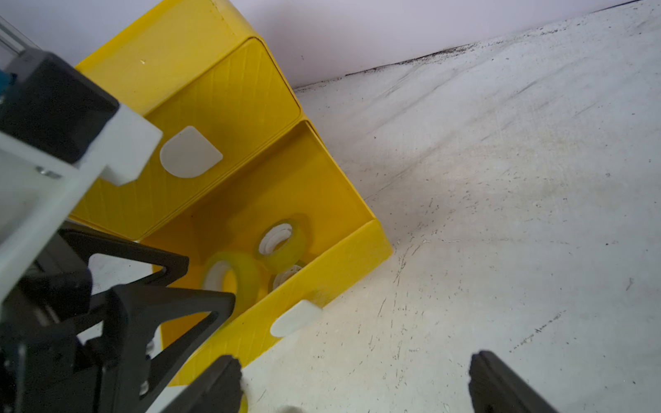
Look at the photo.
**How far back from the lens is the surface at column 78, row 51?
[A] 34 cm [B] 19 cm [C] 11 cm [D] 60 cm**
D

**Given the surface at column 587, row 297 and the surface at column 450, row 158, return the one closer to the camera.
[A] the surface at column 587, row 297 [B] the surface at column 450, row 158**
A

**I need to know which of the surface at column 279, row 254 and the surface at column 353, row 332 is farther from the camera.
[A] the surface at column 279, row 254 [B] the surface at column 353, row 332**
B

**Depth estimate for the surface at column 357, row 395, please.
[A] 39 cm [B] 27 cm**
B

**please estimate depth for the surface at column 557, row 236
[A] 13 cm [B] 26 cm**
B

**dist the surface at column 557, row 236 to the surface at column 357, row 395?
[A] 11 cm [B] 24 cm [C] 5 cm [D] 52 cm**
B

